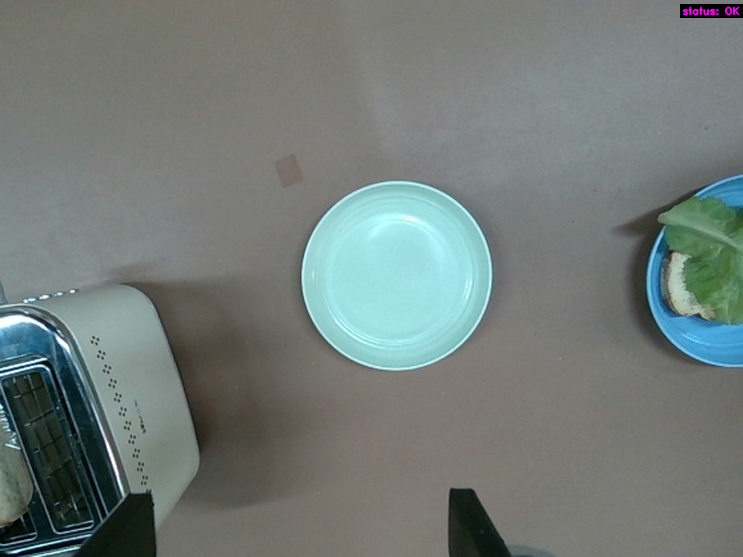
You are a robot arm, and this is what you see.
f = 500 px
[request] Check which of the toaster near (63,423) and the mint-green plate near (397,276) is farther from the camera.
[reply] the mint-green plate
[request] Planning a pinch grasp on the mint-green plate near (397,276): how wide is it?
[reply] about 201 millimeters
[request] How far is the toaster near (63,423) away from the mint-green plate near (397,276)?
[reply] about 344 millimeters
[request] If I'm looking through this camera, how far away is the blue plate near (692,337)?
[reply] about 528 millimeters
